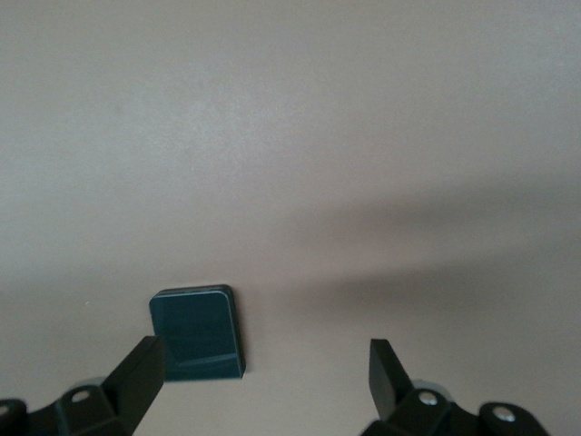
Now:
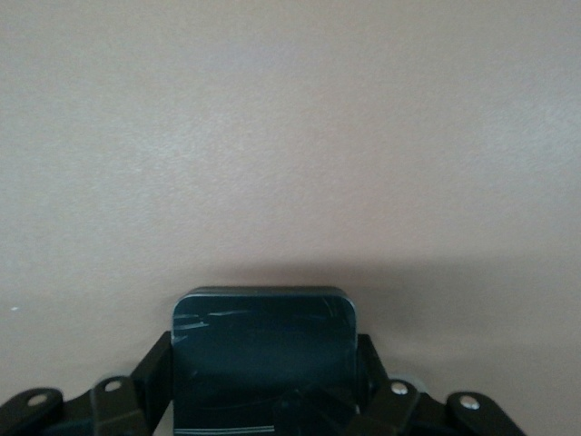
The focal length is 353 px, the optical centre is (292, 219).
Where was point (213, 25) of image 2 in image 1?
[146, 158]
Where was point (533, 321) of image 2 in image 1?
[331, 290]
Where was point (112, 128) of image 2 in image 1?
[110, 216]
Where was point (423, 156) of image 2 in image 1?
[263, 212]
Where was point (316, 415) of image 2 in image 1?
[219, 341]
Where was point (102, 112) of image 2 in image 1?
[103, 209]
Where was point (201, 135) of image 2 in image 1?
[151, 215]
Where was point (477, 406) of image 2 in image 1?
on the gripper
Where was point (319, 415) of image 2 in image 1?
[220, 341]
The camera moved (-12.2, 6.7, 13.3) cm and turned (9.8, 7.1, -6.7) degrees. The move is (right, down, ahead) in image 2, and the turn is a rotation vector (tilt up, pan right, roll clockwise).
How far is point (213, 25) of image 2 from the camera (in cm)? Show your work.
Same point in image 1: (146, 158)
Lens distortion: small
With the camera's turn undone = (146, 158) rotated by (-9.8, -7.1, 6.7) degrees = (100, 197)
Disparity in y = 197 − 25 = 172 px
Pixels from centre = 197 − 219 = -22 px
Depth = (focal length × move down − pixels from centre × move ahead) ÷ disparity = (353 × 6.7 − (-22) × 13.3) ÷ 172 = (2365.1 − (-292.6)) ÷ 172 = 2657.7 ÷ 172 = 15.5 cm
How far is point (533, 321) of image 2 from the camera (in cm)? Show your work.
Same point in image 1: (331, 290)
Lens distortion: small
With the camera's turn undone = (331, 290) rotated by (-9.8, -7.1, 6.7) degrees = (275, 357)
Disparity in x = 275 − 533 = -258 px
Pixels from centre = 275 − 292 = -17 px
Depth = (focal length × move right − pixels from centre × move ahead) ÷ disparity = (353 × (-12.2) − (-17) × 13.3) ÷ (-258) = (-4306.6 − (-226.1)) ÷ (-258) = -4080.5 ÷ (-258) = 15.8 cm
